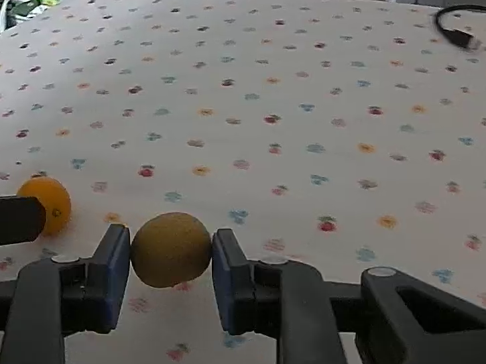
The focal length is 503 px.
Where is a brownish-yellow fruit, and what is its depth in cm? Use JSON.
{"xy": [171, 249], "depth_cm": 13.2}
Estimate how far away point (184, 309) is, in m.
0.175
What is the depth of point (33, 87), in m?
0.328
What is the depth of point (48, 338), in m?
0.067
